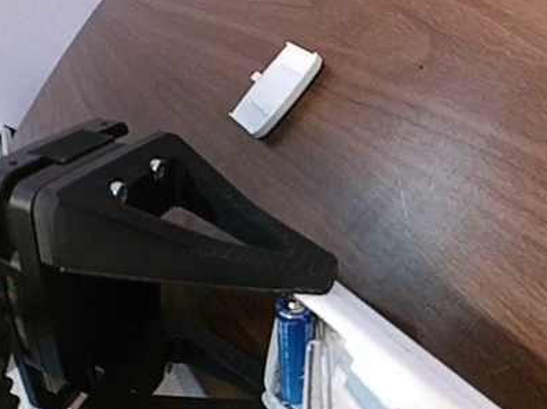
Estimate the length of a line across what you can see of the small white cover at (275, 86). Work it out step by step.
Actual size ≈ 4.9 cm
Edges: (242, 126), (306, 50)
Size in pixels = √((306 - 242)² + (126 - 50)²) = 99 px
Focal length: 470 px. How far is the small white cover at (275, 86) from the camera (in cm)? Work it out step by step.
Depth = focal length · actual size / size in pixels = 470 · 4.9 / 99 = 23.3 cm
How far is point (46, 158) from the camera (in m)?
0.120
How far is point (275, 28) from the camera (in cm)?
24.0
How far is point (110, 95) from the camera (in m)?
0.334
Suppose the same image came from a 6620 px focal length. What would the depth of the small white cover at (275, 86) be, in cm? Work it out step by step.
Depth = focal length · actual size / size in pixels = 6620 · 4.9 / 99 = 327.7 cm
